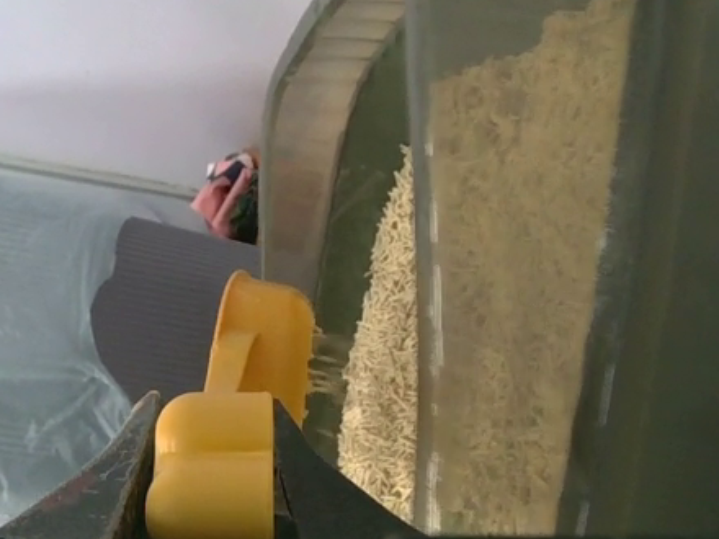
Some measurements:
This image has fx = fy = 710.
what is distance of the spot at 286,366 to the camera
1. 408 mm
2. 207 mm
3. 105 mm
2
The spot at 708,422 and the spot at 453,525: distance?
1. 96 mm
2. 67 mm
2
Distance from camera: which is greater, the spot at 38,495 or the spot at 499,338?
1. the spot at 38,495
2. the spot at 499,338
1
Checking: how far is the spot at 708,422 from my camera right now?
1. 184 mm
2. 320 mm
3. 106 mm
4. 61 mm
1
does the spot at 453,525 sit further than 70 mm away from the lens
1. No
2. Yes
2
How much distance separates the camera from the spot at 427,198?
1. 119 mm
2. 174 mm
2
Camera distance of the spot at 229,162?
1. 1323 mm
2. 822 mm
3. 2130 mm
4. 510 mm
2
